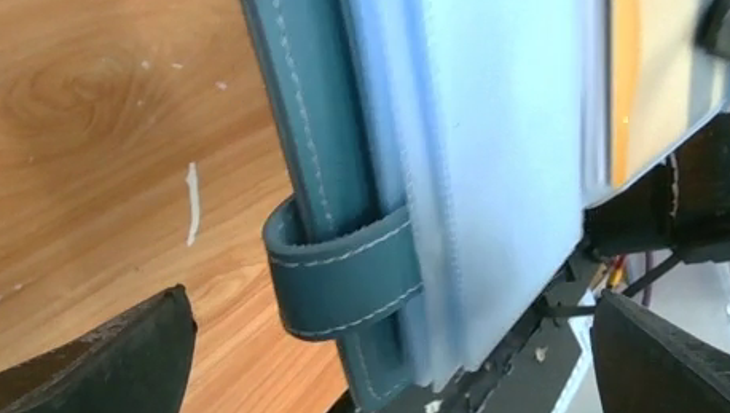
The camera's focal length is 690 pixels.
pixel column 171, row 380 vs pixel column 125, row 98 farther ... Pixel column 125, row 98.
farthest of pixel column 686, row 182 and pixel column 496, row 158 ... Pixel column 686, row 182.
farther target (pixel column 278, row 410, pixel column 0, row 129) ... Pixel column 278, row 410.
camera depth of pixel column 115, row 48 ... 26.4 centimetres.
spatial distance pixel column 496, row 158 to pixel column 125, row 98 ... 18.0 centimetres.
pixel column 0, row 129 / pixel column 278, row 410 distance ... 15.0 centimetres.
